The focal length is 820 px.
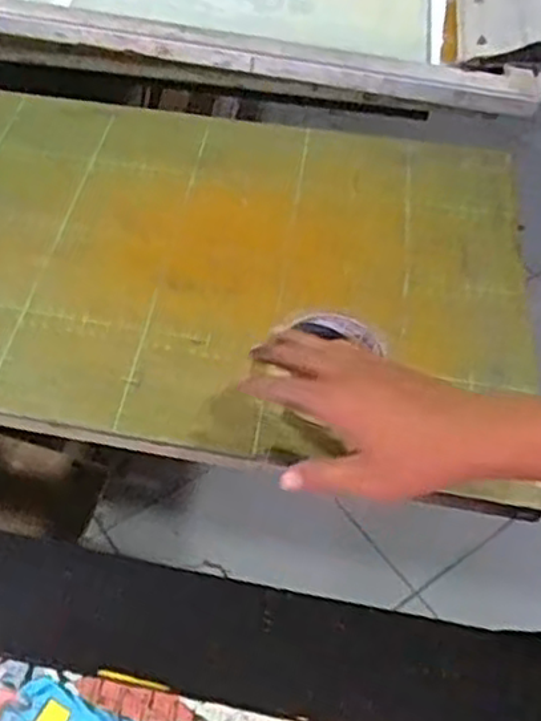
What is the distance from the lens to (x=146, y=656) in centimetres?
51.7

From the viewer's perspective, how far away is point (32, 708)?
1.547 feet

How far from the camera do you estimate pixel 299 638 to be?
1.735 feet

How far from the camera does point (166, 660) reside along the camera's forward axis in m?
0.519

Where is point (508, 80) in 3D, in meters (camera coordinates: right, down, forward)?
(0.252, -0.300, 0.876)

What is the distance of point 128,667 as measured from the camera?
1.681 feet

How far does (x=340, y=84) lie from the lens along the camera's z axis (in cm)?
87.8

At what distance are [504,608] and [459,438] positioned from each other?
117.6 cm

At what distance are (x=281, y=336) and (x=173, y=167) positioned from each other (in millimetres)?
297

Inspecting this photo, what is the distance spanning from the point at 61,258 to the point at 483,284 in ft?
1.186

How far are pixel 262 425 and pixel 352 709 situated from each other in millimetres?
187

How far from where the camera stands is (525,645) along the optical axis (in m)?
0.528

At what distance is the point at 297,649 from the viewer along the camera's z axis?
1.727 ft

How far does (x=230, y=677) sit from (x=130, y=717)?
0.070m

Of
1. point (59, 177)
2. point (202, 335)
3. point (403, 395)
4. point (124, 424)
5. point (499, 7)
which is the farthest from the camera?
point (499, 7)

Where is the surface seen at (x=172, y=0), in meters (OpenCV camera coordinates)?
(-0.122, -0.451, 0.976)

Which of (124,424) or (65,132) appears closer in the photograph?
(124,424)

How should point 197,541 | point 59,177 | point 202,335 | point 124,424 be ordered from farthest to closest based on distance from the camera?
point 197,541
point 59,177
point 202,335
point 124,424

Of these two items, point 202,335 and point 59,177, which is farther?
point 59,177

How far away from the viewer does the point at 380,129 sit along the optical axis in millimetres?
983

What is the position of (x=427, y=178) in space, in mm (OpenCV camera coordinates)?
(160, -189, 848)

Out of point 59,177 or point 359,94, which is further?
point 359,94

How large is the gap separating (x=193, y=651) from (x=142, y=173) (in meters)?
0.450
